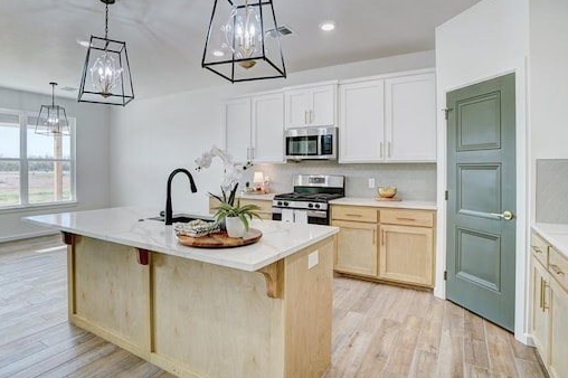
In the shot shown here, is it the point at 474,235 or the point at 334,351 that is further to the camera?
the point at 474,235

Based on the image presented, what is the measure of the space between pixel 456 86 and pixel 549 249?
168 cm

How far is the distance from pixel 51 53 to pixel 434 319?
5172mm

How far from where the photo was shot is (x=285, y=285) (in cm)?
173

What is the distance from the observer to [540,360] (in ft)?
7.67

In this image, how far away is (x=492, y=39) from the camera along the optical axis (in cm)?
271

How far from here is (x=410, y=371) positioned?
224 centimetres

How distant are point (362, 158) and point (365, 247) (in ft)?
3.55

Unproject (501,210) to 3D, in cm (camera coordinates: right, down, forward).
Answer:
(177, 17, 271)

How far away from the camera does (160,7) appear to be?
2824mm

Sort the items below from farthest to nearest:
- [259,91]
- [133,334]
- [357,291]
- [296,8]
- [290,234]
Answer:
[259,91]
[357,291]
[296,8]
[133,334]
[290,234]

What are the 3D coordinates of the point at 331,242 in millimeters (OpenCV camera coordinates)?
(318, 350, 2231)

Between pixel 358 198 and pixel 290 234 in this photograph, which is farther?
pixel 358 198

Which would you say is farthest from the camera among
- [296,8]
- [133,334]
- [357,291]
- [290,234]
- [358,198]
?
[358,198]

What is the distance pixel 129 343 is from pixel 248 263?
5.39ft

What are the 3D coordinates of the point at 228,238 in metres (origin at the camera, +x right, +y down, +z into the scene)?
(-0.30, 0.26, 1.79)

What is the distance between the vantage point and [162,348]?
7.49ft

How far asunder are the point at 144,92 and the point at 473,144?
555 cm

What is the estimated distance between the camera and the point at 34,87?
5706 mm

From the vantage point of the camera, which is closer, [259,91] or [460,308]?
[460,308]

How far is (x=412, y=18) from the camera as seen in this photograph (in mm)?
3088

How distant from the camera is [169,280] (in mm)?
2188

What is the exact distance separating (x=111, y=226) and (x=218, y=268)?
2.89 ft
